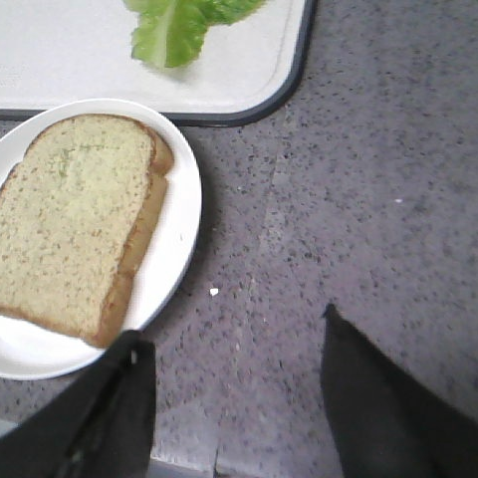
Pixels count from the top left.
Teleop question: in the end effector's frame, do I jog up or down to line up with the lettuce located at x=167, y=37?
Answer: Up
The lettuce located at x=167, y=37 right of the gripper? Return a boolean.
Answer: False
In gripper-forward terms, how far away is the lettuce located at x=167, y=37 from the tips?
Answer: 0.260 meters
